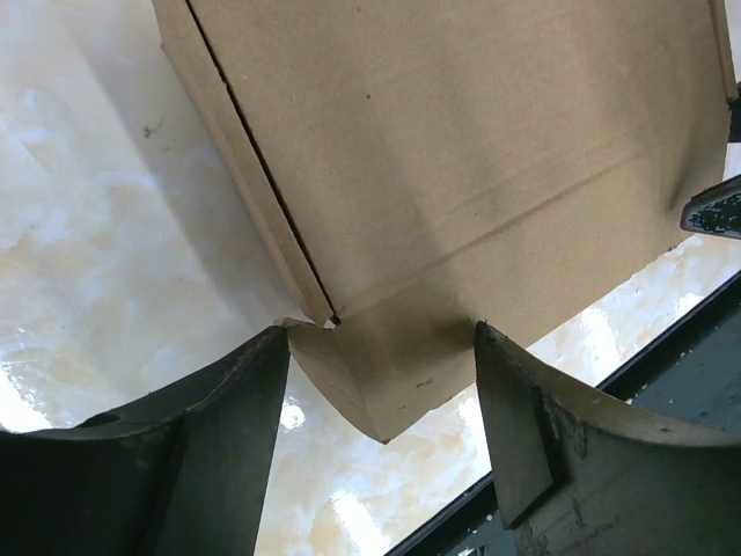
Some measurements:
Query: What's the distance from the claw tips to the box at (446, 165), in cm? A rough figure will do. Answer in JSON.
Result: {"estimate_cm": 6}
